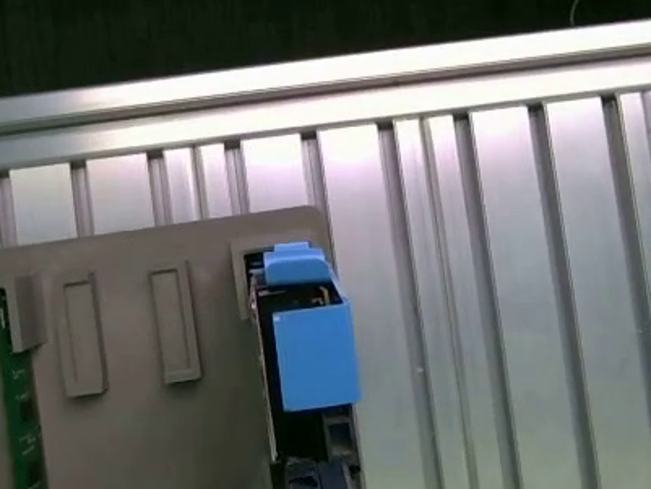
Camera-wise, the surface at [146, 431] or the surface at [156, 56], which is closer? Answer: the surface at [146, 431]
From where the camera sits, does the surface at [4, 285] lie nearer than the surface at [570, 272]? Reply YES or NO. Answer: YES
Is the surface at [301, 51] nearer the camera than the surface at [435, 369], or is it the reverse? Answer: the surface at [435, 369]
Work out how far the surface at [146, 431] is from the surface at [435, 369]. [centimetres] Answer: 15 cm
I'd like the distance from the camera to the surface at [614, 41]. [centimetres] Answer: 34 cm
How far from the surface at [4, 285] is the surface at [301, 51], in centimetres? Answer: 93 cm
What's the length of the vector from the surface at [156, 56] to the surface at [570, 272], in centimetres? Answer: 94 cm
